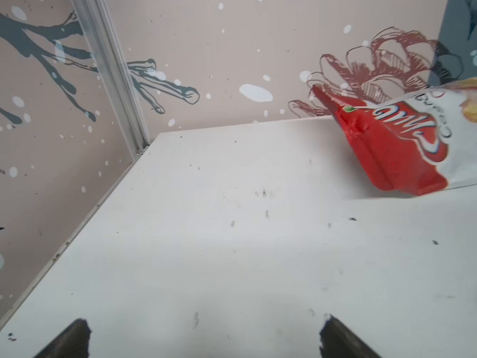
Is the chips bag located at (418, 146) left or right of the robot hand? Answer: right
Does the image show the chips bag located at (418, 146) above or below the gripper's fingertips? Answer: above
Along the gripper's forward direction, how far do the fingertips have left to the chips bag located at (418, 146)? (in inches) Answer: 6.4
